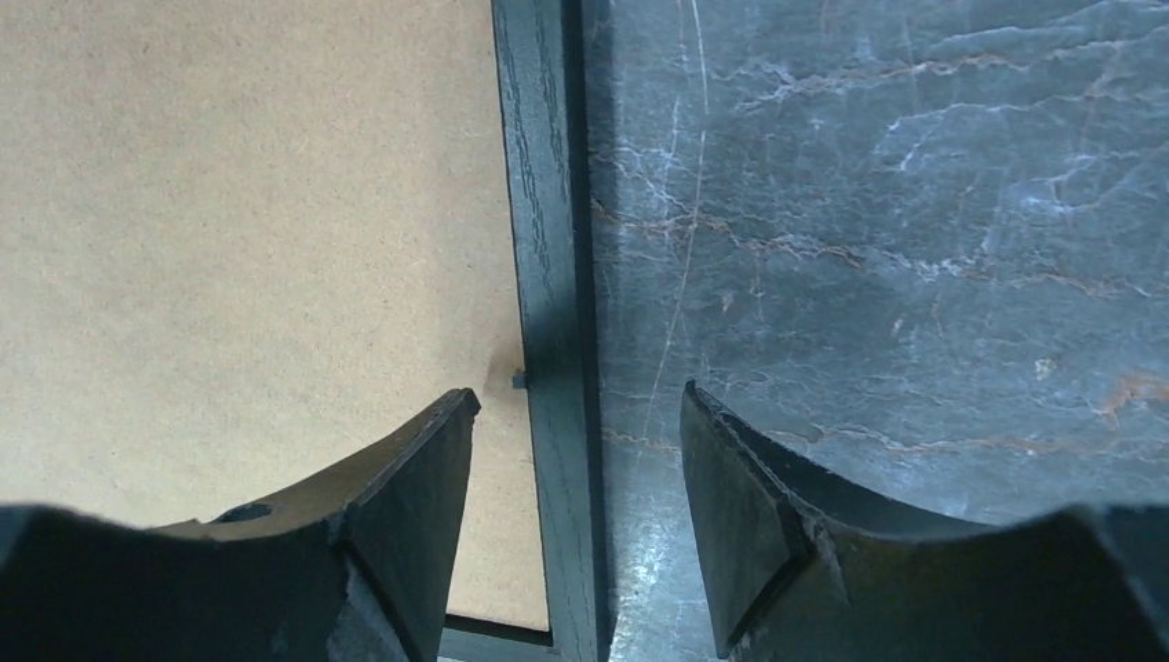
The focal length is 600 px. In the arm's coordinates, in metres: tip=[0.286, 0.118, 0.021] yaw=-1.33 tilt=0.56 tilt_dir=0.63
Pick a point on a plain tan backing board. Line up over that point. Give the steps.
Plain tan backing board: at (257, 265)
Where the gripper would land: (583, 385)
Gap right in the image: about -0.097 m
Gap up in the image: about 0.026 m
Image right, in the arm's axes = (cos(yaw), sin(yaw)) = (cos(-1.33), sin(-1.33)) = (0.238, -0.971)
Image up, in the arm's axes = (-sin(yaw), cos(yaw)) = (0.971, 0.238)
Move = gap right * image right + gap up * image up = -0.097 * (0.238, -0.971) + 0.026 * (0.971, 0.238) = (0.002, 0.100) m
New position = tip + move = (0.286, 0.118) + (0.002, 0.100) = (0.288, 0.218) m
Length of the move = sqrt(0.002^2 + 0.100^2) = 0.100 m
Lined up before moving (within 0.02 m)? 0.100 >= 0.02, so no
